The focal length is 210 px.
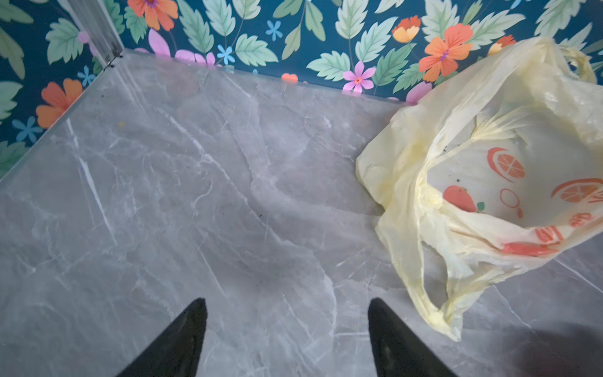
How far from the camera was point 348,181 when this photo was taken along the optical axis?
0.296m

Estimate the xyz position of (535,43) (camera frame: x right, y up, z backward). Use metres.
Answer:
(0.309, 0.173, -0.265)

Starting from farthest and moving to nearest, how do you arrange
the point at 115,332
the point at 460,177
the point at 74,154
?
1. the point at 460,177
2. the point at 74,154
3. the point at 115,332

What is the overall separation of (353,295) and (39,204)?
360 millimetres

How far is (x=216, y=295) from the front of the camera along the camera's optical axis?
8.33 inches

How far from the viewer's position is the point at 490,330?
0.223m

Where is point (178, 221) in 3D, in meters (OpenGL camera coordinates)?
(-0.128, -0.033, -0.243)

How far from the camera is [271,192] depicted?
10.77 inches

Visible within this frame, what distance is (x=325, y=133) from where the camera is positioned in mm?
336

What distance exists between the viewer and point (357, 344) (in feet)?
0.667

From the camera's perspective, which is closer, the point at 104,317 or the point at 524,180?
the point at 104,317

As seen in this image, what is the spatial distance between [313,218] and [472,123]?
0.374m

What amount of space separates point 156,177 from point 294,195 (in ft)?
0.576

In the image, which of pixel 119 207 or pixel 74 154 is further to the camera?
pixel 74 154

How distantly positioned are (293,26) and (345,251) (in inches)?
13.55

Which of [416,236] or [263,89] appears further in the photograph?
[263,89]

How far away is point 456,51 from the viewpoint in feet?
1.150

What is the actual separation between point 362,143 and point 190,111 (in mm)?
274

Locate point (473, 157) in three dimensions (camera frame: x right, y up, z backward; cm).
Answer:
(30.4, 5.2, -34.8)

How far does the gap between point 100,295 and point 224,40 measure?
0.395m

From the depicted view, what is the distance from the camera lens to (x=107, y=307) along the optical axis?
19.7cm

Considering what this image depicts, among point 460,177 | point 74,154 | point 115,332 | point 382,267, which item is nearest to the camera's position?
point 115,332

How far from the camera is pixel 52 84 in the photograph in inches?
13.42
